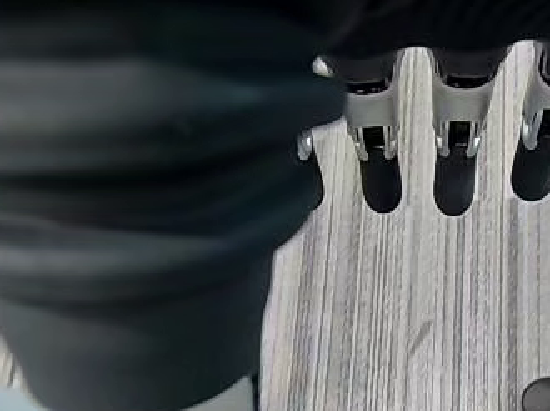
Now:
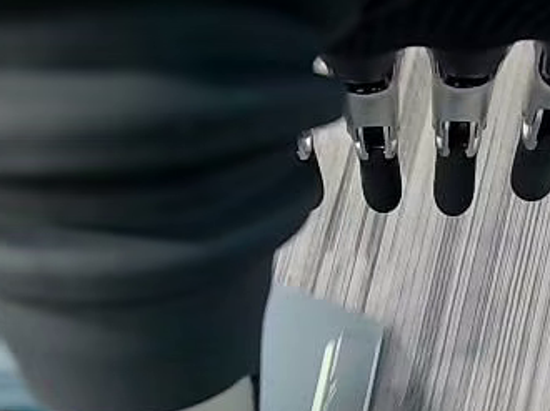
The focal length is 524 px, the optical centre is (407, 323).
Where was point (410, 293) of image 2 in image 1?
[270, 373]
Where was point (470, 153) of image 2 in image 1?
on the gripper
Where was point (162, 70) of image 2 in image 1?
on the gripper
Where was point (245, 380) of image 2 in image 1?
on the gripper
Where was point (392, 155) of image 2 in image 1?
on the gripper
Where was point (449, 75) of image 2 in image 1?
on the gripper
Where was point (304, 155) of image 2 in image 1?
on the gripper
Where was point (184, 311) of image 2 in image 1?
on the gripper
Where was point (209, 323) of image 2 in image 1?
on the gripper
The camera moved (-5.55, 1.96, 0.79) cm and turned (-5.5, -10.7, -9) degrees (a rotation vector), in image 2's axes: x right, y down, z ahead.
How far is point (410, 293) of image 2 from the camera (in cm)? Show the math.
Match in image 1: (270, 373)
Lens distortion: small
Corrected for the turn = (270, 373) rotated by (5.5, 10.7, 9) degrees = (369, 308)
Disparity in x = 369 − 410 = -41 px
Pixels from centre = 369 − 407 = -38 px
Depth = (focal length × move right − pixels from centre × move ahead) / disparity = (524 × (-5.55) − (-38) × 0.79) / (-41) = (-2908.2 − (-30.02)) / (-41) = -2878.18 / (-41) = 70.2 cm
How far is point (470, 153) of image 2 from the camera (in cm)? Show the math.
Match in image 1: it moves with the camera, so can't triangulate
Estimated depth ≈ 17.3 cm
